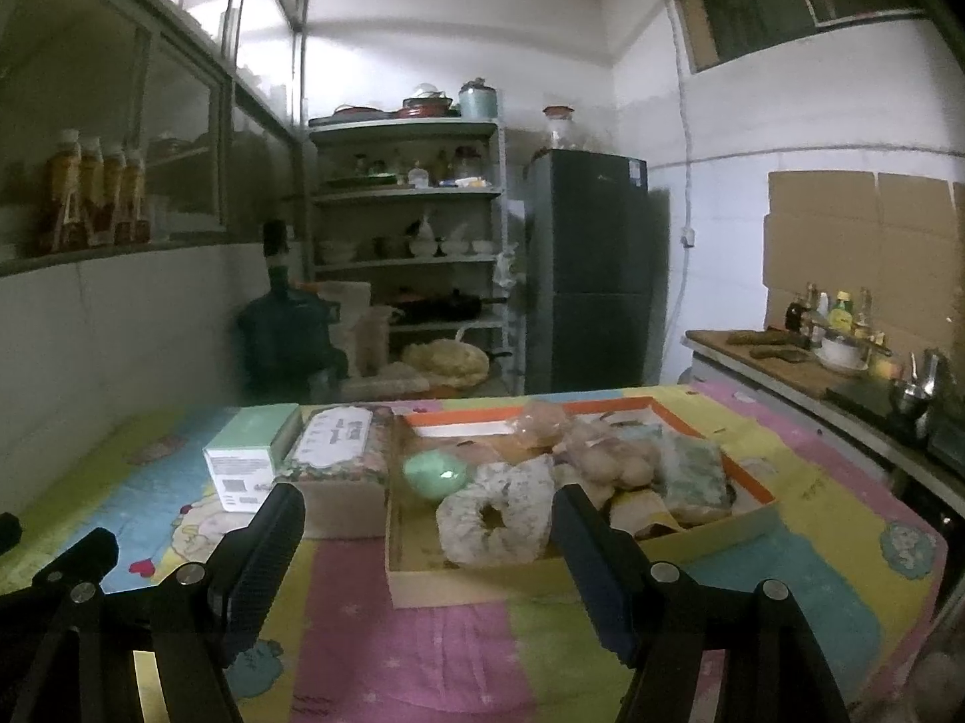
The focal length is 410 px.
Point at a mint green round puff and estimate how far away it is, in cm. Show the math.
Pixel: (436, 473)
Edge pixels: (411, 487), (460, 458)
Span in pixels = sqrt((460 - 411)**2 + (487 - 458)**2) = 57 px
Physical span ~ 4.5 cm
Depth = focal length * physical span / span in pixels = 410 * 4.5 / 57 = 32.4 cm
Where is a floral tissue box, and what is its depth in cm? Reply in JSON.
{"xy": [341, 457], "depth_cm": 29.7}
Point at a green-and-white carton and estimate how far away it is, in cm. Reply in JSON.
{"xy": [250, 461], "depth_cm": 30.3}
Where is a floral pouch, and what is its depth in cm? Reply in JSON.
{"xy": [694, 468], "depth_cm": 26.6}
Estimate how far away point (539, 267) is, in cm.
206.4
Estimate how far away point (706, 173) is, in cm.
146.9
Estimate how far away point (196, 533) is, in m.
0.29
